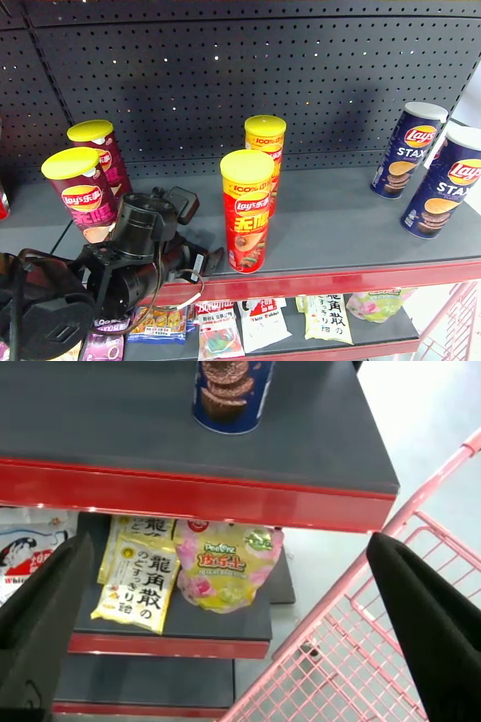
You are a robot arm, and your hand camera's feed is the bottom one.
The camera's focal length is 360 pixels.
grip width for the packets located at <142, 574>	120 mm
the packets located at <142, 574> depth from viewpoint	677 mm
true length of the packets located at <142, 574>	171 mm
